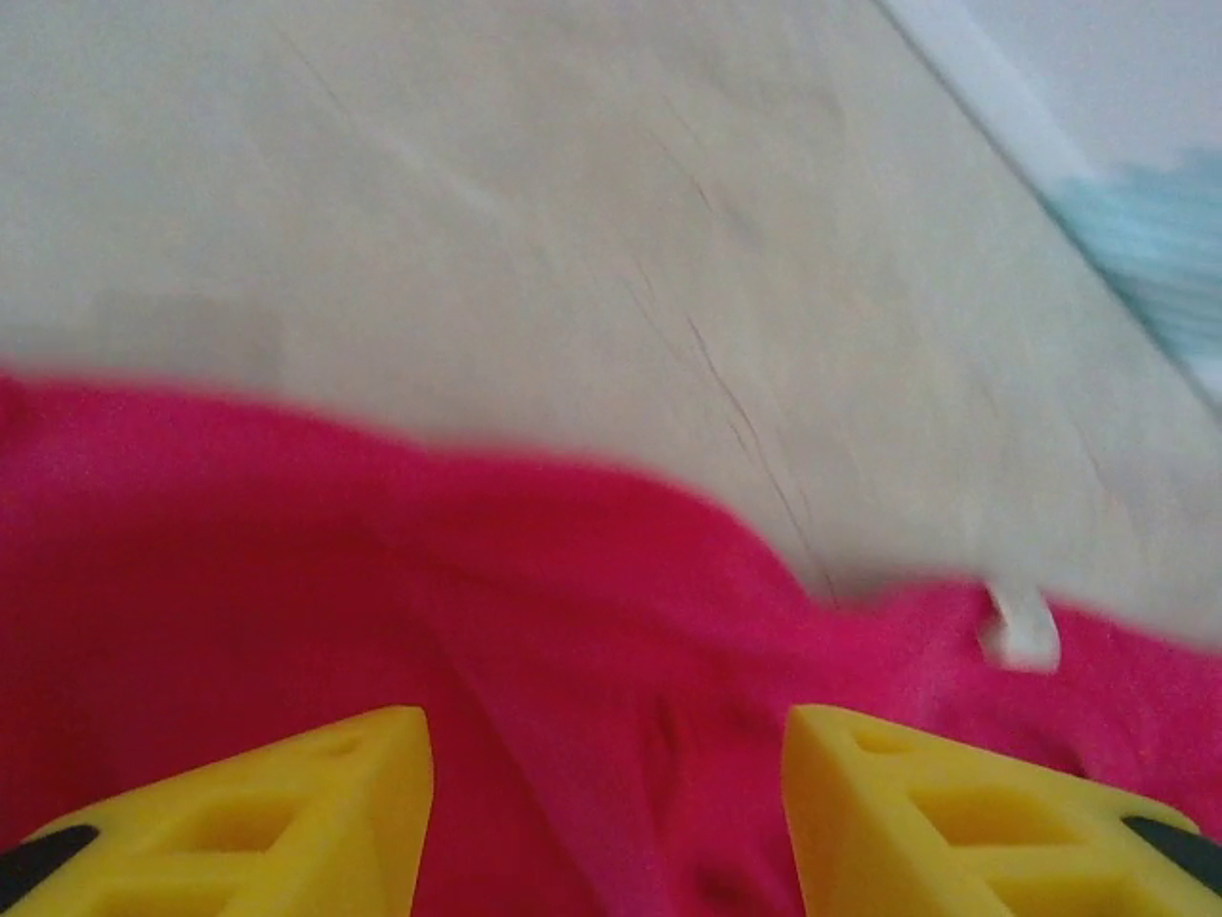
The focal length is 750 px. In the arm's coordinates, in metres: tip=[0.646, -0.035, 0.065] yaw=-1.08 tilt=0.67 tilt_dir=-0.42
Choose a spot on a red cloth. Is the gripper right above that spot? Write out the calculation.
Red cloth: pixel (231, 577)
Going straight down, the gripper lands at: (511, 681)
Gap right in the picture ≈ -0.038 m
Gap up in the picture ≈ 0.020 m
Picture right, in the arm's axes = (cos(yaw), sin(yaw)) = (cos(-1.08), sin(-1.08)) = (0.471, -0.882)
Picture up, in the arm's axes = (-sin(yaw), cos(yaw)) = (0.882, 0.471)
Move = gap right × picture right + gap up × picture up = -0.038 × (0.471, -0.882) + 0.020 × (0.882, 0.471) = (0.000, 0.043) m
New position = tip + move = (0.646, -0.035) + (0.000, 0.043) = (0.646, 0.008) m
Distance to move = √(0.000² + 0.043²) = 0.043 m
Lined up (within 0.02 m)? 0.043 ≥ 0.02, so no
